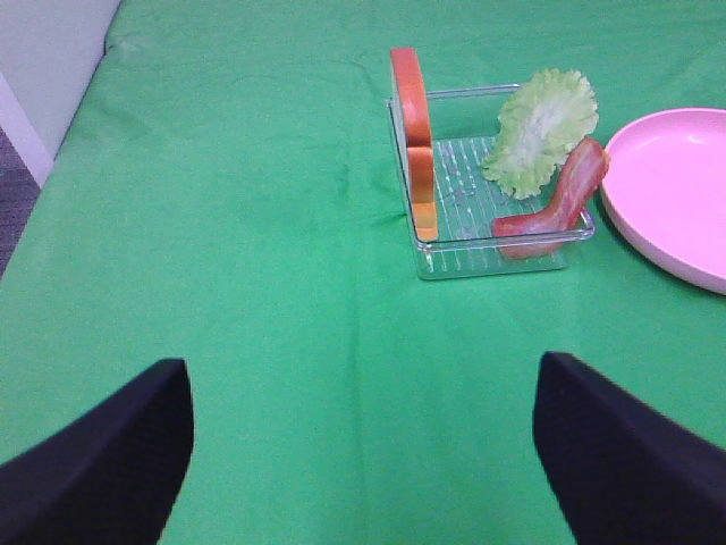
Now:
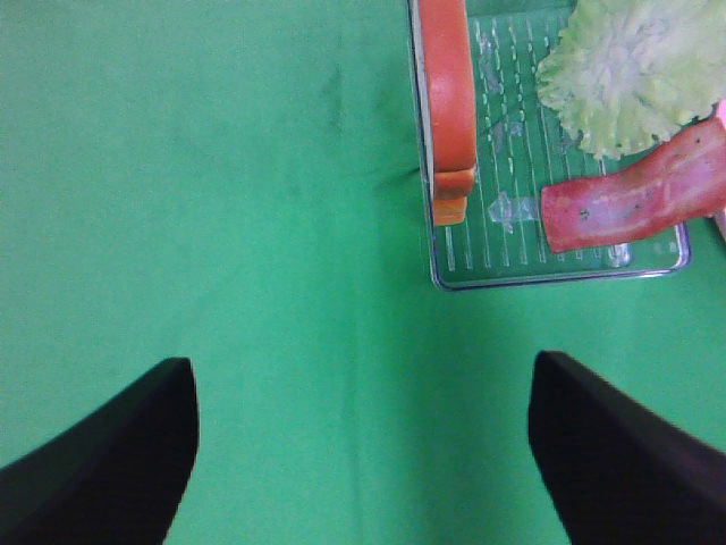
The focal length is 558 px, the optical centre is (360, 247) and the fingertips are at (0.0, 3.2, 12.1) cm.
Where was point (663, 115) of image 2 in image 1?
[558, 153]
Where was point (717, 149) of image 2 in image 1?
[590, 150]
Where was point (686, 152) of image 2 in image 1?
[575, 163]
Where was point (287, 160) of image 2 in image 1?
[309, 213]
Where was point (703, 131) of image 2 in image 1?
[580, 146]
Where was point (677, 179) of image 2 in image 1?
[574, 182]
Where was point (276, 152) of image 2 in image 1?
[301, 209]
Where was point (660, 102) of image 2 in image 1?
[555, 148]
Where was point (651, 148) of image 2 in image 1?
[555, 172]
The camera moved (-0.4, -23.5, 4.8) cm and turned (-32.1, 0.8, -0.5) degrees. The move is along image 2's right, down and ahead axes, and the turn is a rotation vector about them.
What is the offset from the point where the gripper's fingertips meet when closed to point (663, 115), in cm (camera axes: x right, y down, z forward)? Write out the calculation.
Same point in image 1: (558, 153)
Lens distortion: small
With the camera's turn undone = (558, 153) rotated by (32.1, -0.8, 0.5) degrees = (613, -245)
Parallax in y = -245 - 115 = -360 px
Pixels from centre = -245 - 247 = -492 px
Depth = (focal length × move down - pixels from centre × move ahead) / parallax = (558 × (-23.5) - (-492) × 4.8) / (-360) = (-13113 - (-2361.6)) / (-360) = -10751.4 / (-360) = 29.9 cm
Right of the camera ≈ 16.0 cm
Down from the camera ≈ -7.0 cm
Offset = (right, down, depth) - fingertips = (16.0, -7.0, 29.9) - (0.0, 3.2, 12.1) = (16.0, -10.2, 17.8) cm
Is that point where the fingertips would close? no
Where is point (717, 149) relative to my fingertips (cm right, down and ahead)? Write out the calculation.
Same point in image 1: (590, 150)
Lens distortion: small
With the camera's turn undone = (590, 150) rotated by (32.1, -0.8, 0.5) degrees = (656, -249)
Parallax in y = -249 - 149 = -398 px
Pixels from centre = -249 - 247 = -496 px
Depth = (focal length × move down - pixels from centre × move ahead) / parallax = (558 × (-23.5) - (-496) × 4.8) / (-398) = (-13113 - (-2380.8)) / (-398) = -10732.2 / (-398) = 27.0 cm
Right of the camera ≈ 17.1 cm
Down from the camera ≈ -4.7 cm
Offset = (right, down, depth) - fingertips = (17.1, -4.7, 27.0) - (0.0, 3.2, 12.1) = (17.1, -7.9, 14.9) cm
Is that point where the fingertips would close? no
